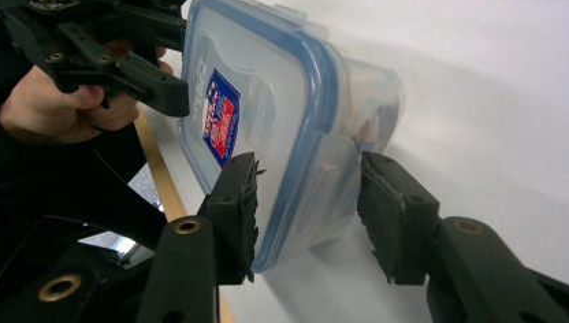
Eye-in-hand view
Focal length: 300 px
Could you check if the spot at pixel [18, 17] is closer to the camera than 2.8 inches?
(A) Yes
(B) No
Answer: (B)
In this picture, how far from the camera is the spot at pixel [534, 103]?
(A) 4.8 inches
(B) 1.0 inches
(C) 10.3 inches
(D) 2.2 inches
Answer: (A)
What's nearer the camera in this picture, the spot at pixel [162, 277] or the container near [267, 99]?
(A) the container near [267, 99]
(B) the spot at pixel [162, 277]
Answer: (B)
